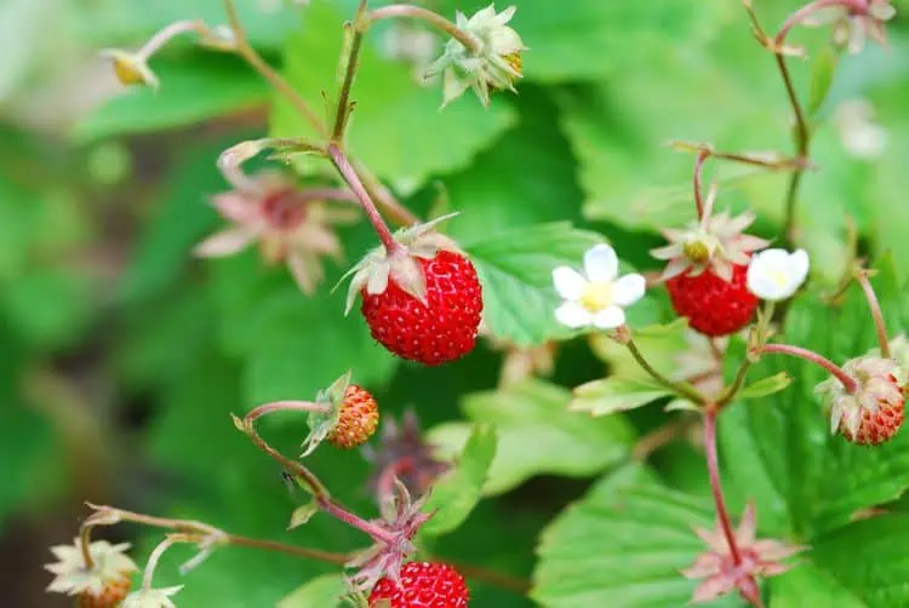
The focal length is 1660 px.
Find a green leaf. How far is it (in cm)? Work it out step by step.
Location: (538, 434)
Opposite edges: (436, 426), (630, 443)
Size in pixels = √((630 - 436)² + (443 - 426)²) = 195 px
Physical size ≈ 3.1 cm
Depth = focal length × physical size / size in pixels = 1660 × 3.1 / 195 = 26.4 cm
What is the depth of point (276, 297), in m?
0.285
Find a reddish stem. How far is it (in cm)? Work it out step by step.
Location: (716, 483)
Opposite edges: (705, 408), (737, 566)
Size in pixels = √((737 - 705)² + (566 - 408)²) = 161 px
Physical size ≈ 2.0 cm
Depth = focal length × physical size / size in pixels = 1660 × 2.0 / 161 = 20.6 cm
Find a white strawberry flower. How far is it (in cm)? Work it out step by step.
Location: (596, 291)
Opposite edges: (555, 310), (638, 274)
Size in pixels = √((638 - 555)² + (310 - 274)²) = 90 px
Physical size ≈ 1.1 cm
Depth = focal length × physical size / size in pixels = 1660 × 1.1 / 90 = 20.3 cm
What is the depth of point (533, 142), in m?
0.292
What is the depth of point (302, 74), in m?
0.265
